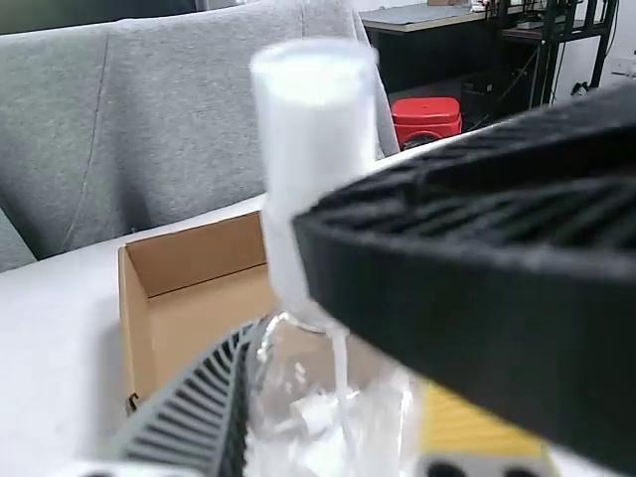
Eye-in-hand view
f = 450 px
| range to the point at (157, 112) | 44.9 cm |
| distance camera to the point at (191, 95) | 45.7 cm |
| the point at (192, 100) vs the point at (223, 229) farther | the point at (192, 100) |
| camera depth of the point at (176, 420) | 8.2 cm |
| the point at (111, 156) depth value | 45.5 cm |
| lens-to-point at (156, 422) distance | 8.1 cm |
